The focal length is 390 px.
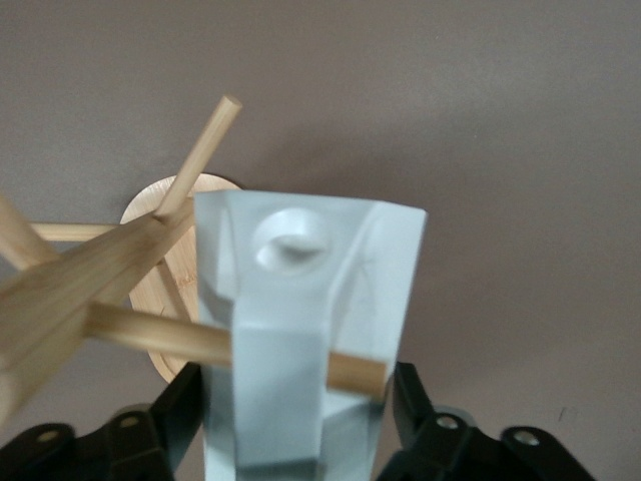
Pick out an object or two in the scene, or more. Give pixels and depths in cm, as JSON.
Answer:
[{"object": "rack peg", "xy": [151, 336], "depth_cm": 9.8}, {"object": "cup", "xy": [301, 302], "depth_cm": 10.6}]

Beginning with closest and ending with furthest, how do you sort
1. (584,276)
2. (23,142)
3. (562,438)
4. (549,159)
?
(23,142), (549,159), (584,276), (562,438)

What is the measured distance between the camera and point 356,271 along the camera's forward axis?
12.6 centimetres

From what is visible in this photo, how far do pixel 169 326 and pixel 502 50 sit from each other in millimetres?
404

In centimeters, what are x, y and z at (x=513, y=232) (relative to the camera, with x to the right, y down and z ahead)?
(20.2, -1.3, 41.2)

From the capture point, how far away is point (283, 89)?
13.41 inches

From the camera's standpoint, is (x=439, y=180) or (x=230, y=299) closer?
(x=230, y=299)

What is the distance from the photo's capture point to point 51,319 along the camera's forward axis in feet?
0.280

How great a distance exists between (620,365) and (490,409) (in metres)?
0.180

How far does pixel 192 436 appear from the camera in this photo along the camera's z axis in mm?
139

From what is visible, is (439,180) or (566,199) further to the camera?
(566,199)

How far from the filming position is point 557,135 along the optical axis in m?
0.401

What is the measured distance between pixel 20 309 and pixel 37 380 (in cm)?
1.5

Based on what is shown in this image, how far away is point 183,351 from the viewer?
97 millimetres

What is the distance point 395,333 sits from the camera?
0.138m

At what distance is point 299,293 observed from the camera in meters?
0.109

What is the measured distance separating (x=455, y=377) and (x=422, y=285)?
0.393 ft

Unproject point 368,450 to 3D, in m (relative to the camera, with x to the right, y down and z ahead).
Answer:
(0.016, 0.076, 0.143)
